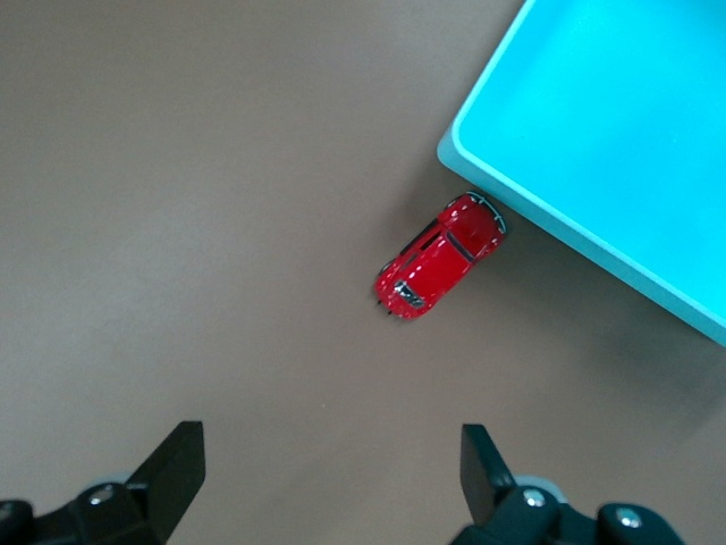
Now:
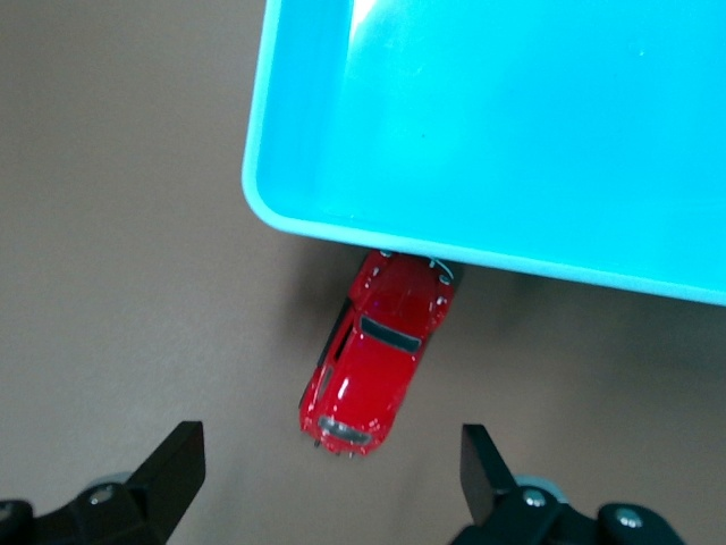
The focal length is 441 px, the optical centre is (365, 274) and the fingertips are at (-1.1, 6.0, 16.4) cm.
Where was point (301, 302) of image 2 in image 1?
[405, 210]
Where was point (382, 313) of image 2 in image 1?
[460, 233]
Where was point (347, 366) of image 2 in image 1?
[427, 255]
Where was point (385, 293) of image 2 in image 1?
[465, 222]
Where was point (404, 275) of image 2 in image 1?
[479, 216]
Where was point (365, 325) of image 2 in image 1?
[448, 235]
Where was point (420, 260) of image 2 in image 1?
[491, 212]
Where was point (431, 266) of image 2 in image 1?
[495, 219]
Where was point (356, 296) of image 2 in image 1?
[444, 219]
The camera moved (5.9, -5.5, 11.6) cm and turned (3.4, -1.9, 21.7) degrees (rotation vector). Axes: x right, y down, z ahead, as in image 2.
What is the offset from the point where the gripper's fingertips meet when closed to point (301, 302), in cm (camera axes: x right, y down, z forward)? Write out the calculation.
Same point in image 1: (405, 210)
Lens distortion: small
With the camera's turn undone = (405, 210) rotated by (-3.4, 1.9, -21.7) degrees = (398, 223)
Parallax in x = 398 - 301 = 97 px
Pixels from centre = 398 - 365 = 33 px
Depth = (focal length * move right - pixels from centre * move ahead) / parallax = (441 * 5.9 - 33 * 11.6) / 97 = (2601.9 - 382.8) / 97 = 2219.1 / 97 = 22.9 cm
Right of the camera = (x - centre x) * depth / focal length = (301 - 365) * 22.9 / 441 = -3.3 cm
Down from the camera = (y - centre y) * depth / focal length = (302 - 274) * 22.9 / 441 = 1.5 cm
Offset = (right, down, depth) - fingertips = (-3.3, 1.5, 22.9) - (-1.1, 6.0, 16.4) = (-2.2, -4.5, 6.5) cm
Between the fingers? no
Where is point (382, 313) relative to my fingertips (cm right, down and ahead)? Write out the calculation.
Same point in image 1: (460, 233)
Lens distortion: small
With the camera's turn undone = (460, 233) rotated by (-3.4, 1.9, -21.7) degrees = (457, 224)
Parallax in y = 224 - 313 = -89 px
Pixels from centre = 224 - 274 = -50 px
Depth = (focal length * move down - pixels from centre * move ahead) / parallax = (441 * (-5.5) - (-50) * 11.6) / (-89) = (-2425.5 - (-580)) / (-89) = -1845.5 / (-89) = 20.7 cm
Right of the camera = (x - centre x) * depth / focal length = (382 - 365) * 20.7 / 441 = 0.8 cm
Down from the camera = (y - centre y) * depth / focal length = (313 - 274) * 20.7 / 441 = 1.8 cm
Offset = (right, down, depth) - fingertips = (0.8, 1.8, 20.7) - (-1.1, 6.0, 16.4) = (1.9, -4.2, 4.3) cm
Between the fingers? no
